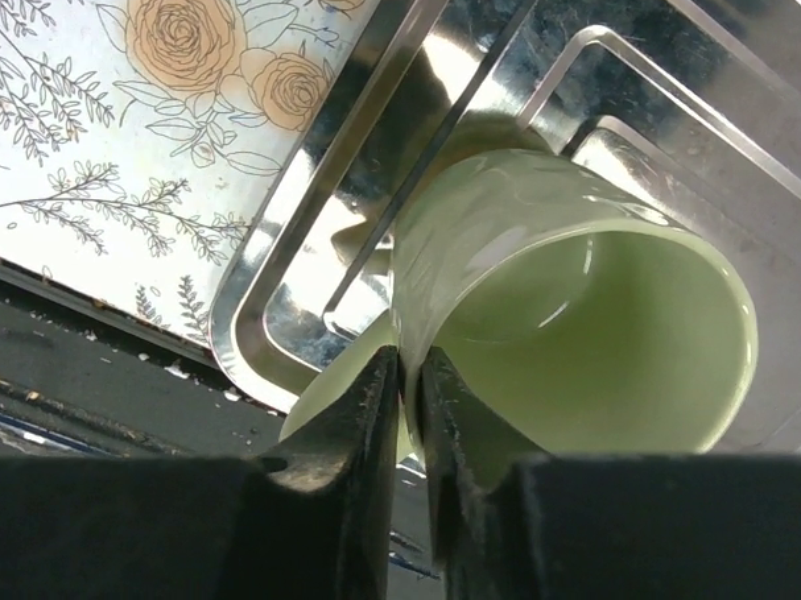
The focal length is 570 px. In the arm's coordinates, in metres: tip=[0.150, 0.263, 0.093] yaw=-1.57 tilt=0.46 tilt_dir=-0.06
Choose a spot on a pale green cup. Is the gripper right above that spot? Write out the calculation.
Pale green cup: pixel (587, 310)
Spot straight below the gripper: (410, 360)
Error right in the image ≈ 0.067 m
Error up in the image ≈ -0.017 m (measured in the arm's xy plane; from this camera angle, the point appears above the landing spot)
Image right, in the arm's axes = (cos(yaw), sin(yaw)) = (cos(-1.57), sin(-1.57)) = (0.001, -1.000)
Image up, in the arm's axes = (-sin(yaw), cos(yaw)) = (1.000, 0.001)
Move = error right × image right + error up × image up = 0.067 × (0.001, -1.000) + (-0.017) × (1.000, 0.001) = (-0.017, -0.067) m
New position = tip + move = (0.150, 0.263) + (-0.017, -0.067) = (0.133, 0.196) m
Distance to move = √((-0.017)² + (-0.067)²) = 0.069 m
Lined up (within 0.02 m)? 0.069 ≥ 0.02, so no
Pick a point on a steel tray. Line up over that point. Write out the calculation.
Steel tray: pixel (771, 127)
Spot straight below the gripper: (410, 360)
Error right in the image ≈ 0.140 m
Error up in the image ≈ 0.045 m
Image right, in the arm's axes = (cos(yaw), sin(yaw)) = (cos(-1.57), sin(-1.57)) = (0.001, -1.000)
Image up, in the arm's axes = (-sin(yaw), cos(yaw)) = (1.000, 0.001)
Move = error right × image right + error up × image up = 0.140 × (0.001, -1.000) + 0.045 × (1.000, 0.001) = (0.045, -0.140) m
New position = tip + move = (0.150, 0.263) + (0.045, -0.140) = (0.195, 0.123) m
Distance to move = √(0.045² + (-0.140)²) = 0.147 m
Lined up before the move (within 0.02 m)? 0.147 ≥ 0.02, so no
